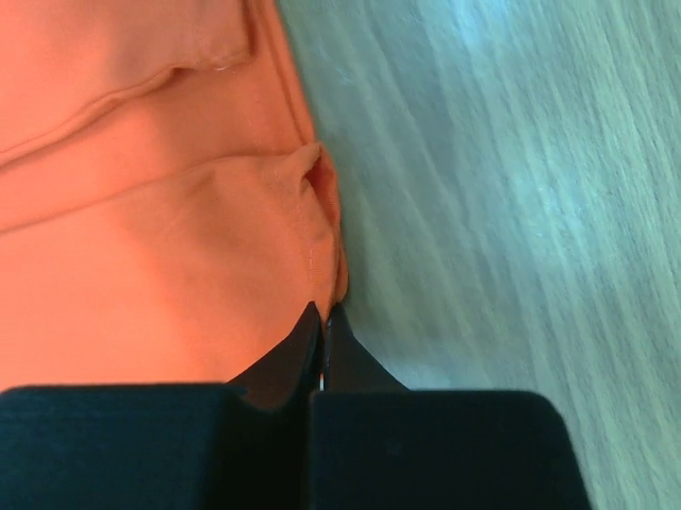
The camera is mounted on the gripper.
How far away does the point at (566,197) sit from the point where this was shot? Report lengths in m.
Roughly 0.138 m

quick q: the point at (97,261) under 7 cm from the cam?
No

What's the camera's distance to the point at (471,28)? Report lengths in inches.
Roughly 5.2 in

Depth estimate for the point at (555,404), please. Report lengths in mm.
Roughly 154 mm

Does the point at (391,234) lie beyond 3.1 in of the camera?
Yes

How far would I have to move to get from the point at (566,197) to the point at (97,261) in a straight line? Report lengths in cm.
Roughly 17.7 cm

